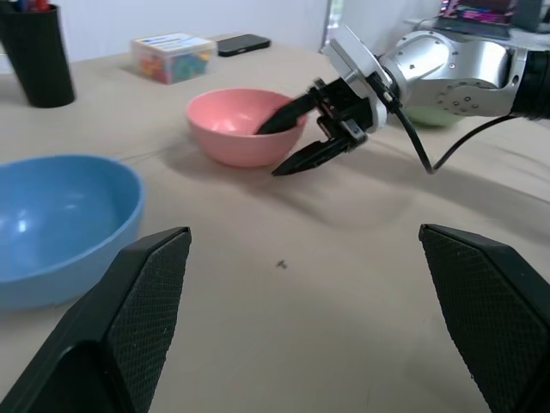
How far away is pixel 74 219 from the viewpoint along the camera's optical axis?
284 mm

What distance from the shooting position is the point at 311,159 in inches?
13.27

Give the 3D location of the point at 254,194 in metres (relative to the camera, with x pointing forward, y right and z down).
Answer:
(0.344, -0.022, -0.015)

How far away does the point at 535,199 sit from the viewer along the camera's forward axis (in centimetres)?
36.9

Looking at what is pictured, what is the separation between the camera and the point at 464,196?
36.3 centimetres

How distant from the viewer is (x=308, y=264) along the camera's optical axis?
273mm

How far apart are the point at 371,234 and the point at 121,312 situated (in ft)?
0.88

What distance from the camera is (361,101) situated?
310 millimetres

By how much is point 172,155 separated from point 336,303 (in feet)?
0.85

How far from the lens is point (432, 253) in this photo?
97mm

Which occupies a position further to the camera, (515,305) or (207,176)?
(207,176)

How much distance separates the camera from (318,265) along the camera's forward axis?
273 mm

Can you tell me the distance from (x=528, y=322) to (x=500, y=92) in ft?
1.05

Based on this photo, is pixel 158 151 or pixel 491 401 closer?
pixel 491 401

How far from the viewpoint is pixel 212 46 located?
0.62 meters

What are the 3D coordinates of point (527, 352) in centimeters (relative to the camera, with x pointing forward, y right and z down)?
(6.1, 4.5, 2.6)

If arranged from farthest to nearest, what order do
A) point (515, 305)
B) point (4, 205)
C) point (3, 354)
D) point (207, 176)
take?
point (207, 176)
point (4, 205)
point (3, 354)
point (515, 305)

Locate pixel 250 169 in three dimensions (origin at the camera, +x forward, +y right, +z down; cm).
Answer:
(38.0, -2.9, -4.4)

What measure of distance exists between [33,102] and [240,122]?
31.5cm

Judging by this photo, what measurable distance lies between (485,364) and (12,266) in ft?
0.96

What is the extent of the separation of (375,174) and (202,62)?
1.356 feet

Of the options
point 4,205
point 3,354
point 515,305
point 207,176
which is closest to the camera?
point 515,305
